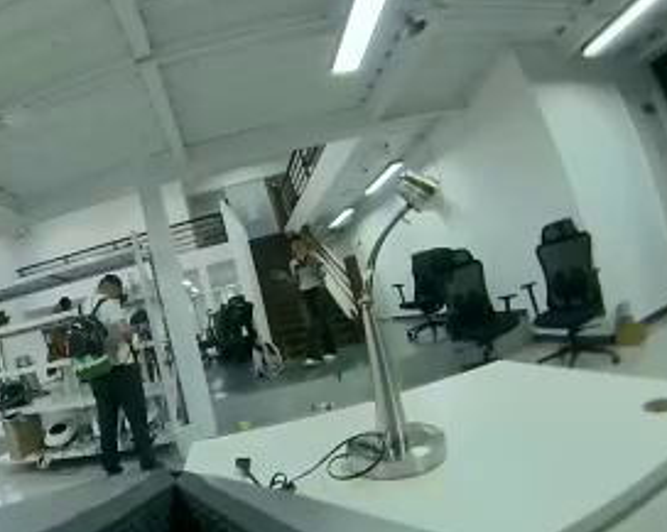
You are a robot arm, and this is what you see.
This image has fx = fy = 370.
What depth would a depth sensor at the camera report for the point at (194, 361)?
10.5 ft
Depth estimate for the point at (513, 202), please.
12.7 ft
Point to the silver gooseneck desk lamp, then give the depth in feet.
(388, 410), 1.8 ft
